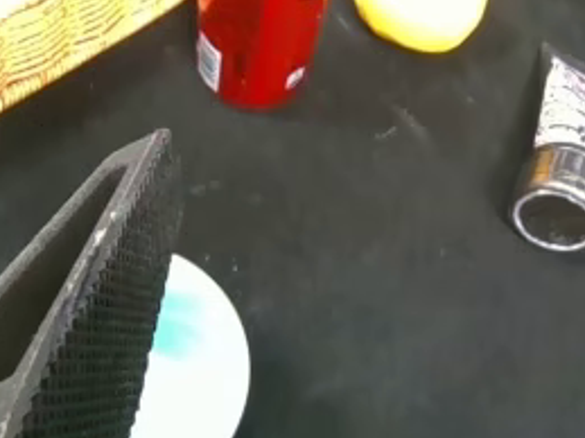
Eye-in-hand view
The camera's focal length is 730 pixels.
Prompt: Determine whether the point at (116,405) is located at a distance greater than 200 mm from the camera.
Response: No

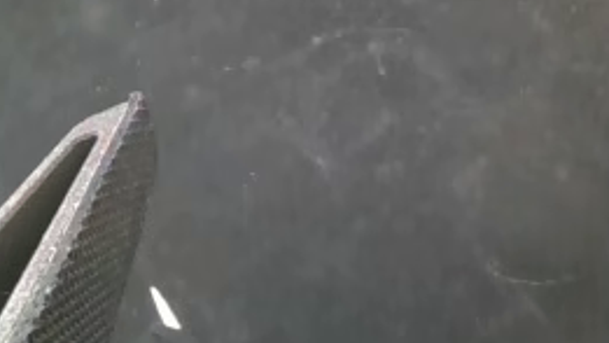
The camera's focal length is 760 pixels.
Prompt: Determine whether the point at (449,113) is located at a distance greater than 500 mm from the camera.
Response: No

